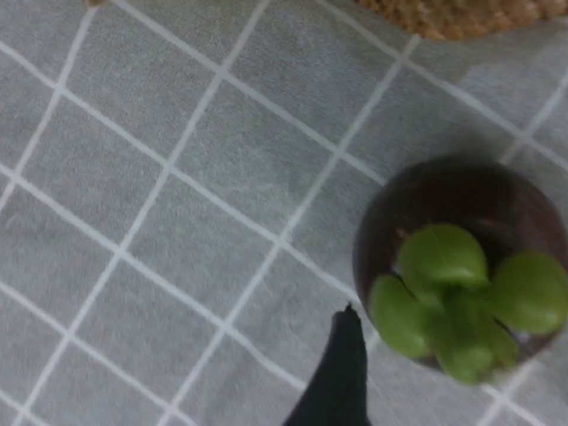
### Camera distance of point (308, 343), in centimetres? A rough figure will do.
21 centimetres.

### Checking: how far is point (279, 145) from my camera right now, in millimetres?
208 millimetres, roughly.

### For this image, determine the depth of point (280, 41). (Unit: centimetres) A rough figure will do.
That's 21 centimetres.

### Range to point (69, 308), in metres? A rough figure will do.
Depth: 0.23 metres.

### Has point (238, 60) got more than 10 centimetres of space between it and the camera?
yes

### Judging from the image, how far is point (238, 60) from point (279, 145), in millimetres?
Around 36 millimetres.

